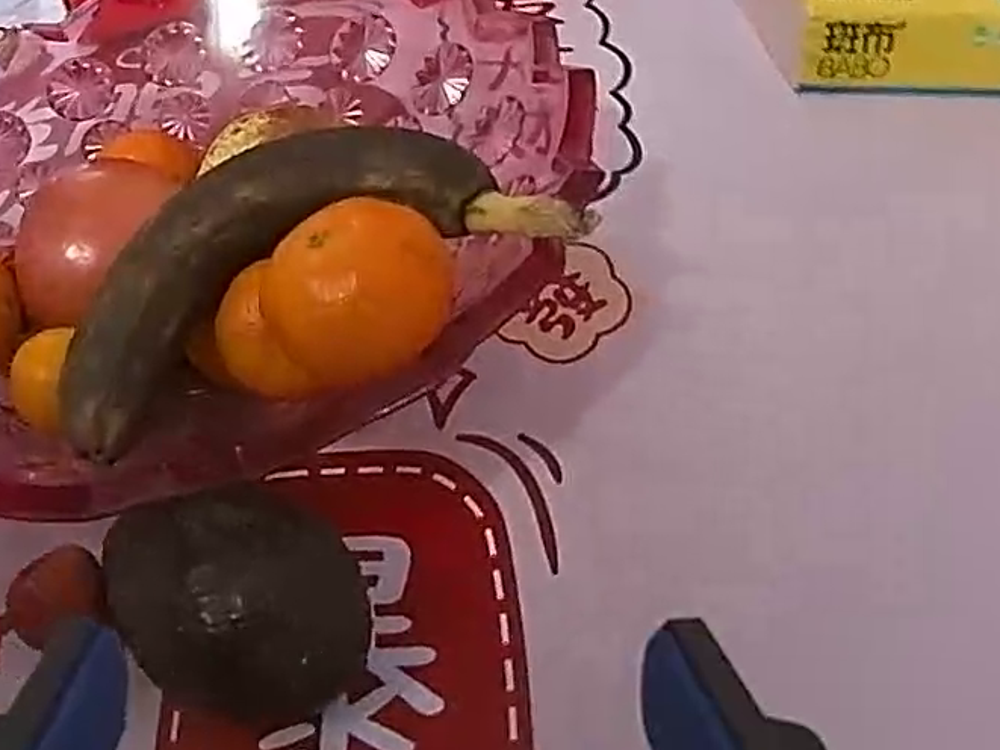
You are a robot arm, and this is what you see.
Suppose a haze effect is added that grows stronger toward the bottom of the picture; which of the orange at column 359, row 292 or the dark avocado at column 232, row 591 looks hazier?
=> the dark avocado
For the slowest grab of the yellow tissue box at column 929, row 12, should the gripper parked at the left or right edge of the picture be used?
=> left
